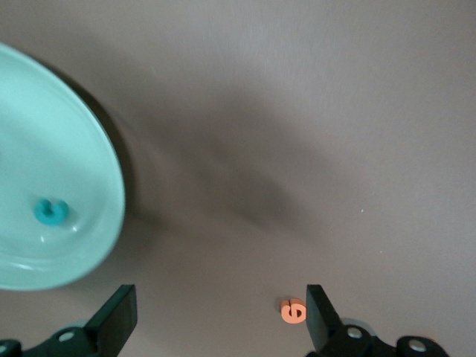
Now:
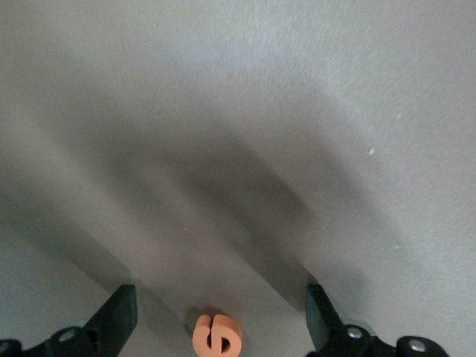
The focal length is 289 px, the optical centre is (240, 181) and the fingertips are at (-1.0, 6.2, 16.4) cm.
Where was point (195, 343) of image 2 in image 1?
[282, 315]
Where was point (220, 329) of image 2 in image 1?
[295, 306]
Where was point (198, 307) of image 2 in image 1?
[281, 296]
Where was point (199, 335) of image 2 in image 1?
[285, 310]
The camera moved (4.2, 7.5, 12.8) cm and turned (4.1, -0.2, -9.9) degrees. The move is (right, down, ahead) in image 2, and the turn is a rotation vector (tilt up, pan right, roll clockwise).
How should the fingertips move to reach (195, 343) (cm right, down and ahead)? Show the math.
Same point in image 1: (282, 315)
Lens distortion: small
Without the rotation = (282, 315) rotated by (-4.1, 0.2, 9.9) degrees = (258, 347)
Shift in x = 258 − 195 = 63 px
Pixels from centre = 258 − 240 = 18 px
Depth = (focal length × move right − pixels from centre × move ahead) / shift = (289 × 4.2 − 18 × 12.8) / 63 = (1213.8 − 230.4) / 63 = 983.4 / 63 = 15.6 cm
Right of the camera = (x − centre x) × depth / focal length = (195 − 240) × 15.6 / 289 = -2.4 cm
Down from the camera = (y − centre y) × depth / focal length = (343 − 181) × 15.6 / 289 = 8.7 cm
Offset = (right, down, depth) − fingertips = (-2.4, 8.7, 15.6) − (-1.0, 6.2, 16.4) = (-1.4, 2.5, -0.8) cm
Would the fingertips close on that exact spot? no
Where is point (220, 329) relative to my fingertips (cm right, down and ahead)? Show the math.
Same point in image 1: (295, 306)
Lens distortion: small
Without the rotation = (295, 306) rotated by (-4.1, 0.2, 9.9) degrees = (273, 339)
Shift in x = 273 − 220 = 53 px
Pixels from centre = 273 − 240 = 33 px
Depth = (focal length × move right − pixels from centre × move ahead) / shift = (289 × 4.2 − 33 × 12.8) / 53 = (1213.8 − 422.4) / 53 = 791.4 / 53 = 14.9 cm
Right of the camera = (x − centre x) × depth / focal length = (220 − 240) × 14.9 / 289 = -1.0 cm
Down from the camera = (y − centre y) × depth / focal length = (329 − 181) × 14.9 / 289 = 7.6 cm
Offset = (right, down, depth) − fingertips = (-1.0, 7.6, 14.9) − (-1.0, 6.2, 16.4) = (0.0, 1.4, -1.5) cm
Would the fingertips close on that exact spot? maybe
